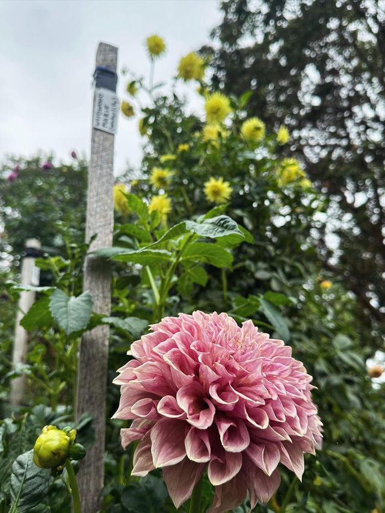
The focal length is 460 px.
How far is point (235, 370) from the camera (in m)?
0.404
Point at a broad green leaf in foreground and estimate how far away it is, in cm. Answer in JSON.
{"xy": [207, 254], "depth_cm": 60.9}
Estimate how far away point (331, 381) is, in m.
0.912
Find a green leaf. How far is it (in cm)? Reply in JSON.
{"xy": [145, 256], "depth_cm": 58.7}
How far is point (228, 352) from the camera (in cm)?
40.8
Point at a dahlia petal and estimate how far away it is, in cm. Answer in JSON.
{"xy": [168, 442], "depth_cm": 38.5}
